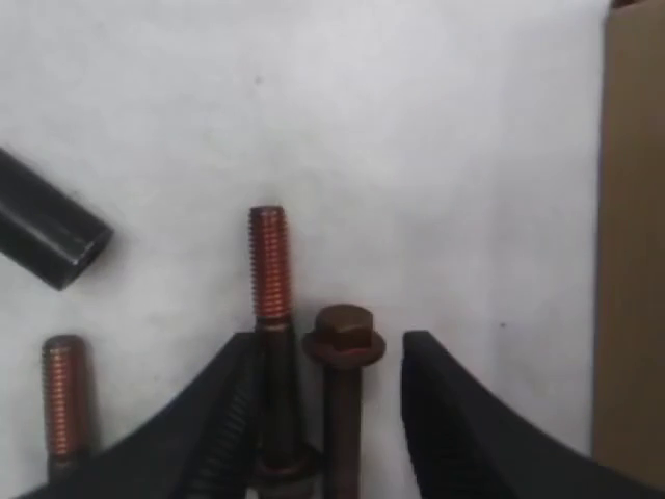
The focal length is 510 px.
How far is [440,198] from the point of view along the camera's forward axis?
0.442 feet

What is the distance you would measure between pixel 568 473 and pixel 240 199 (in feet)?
0.299

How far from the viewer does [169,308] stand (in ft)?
0.428

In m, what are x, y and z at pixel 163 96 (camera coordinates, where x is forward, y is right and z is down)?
(0.122, -0.041, -0.031)

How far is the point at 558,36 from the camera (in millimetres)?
131

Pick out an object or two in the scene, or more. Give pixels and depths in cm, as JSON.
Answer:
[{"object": "black sleeve", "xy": [42, 234], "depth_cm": 10.9}]

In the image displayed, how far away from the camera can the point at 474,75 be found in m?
0.130

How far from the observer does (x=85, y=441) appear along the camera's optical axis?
0.127 meters

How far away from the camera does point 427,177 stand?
133 millimetres

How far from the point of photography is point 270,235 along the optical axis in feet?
0.400

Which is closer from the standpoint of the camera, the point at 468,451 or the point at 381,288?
the point at 468,451

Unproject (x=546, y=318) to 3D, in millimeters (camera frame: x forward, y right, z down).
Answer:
(145, 60, 26)

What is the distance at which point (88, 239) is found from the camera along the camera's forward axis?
0.368ft

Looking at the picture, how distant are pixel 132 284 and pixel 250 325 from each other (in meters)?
0.031

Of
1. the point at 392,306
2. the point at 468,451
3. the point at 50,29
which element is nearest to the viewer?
the point at 468,451

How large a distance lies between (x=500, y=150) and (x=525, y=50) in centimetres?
2.6

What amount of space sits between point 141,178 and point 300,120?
4.1 centimetres

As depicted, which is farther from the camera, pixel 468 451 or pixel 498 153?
pixel 498 153
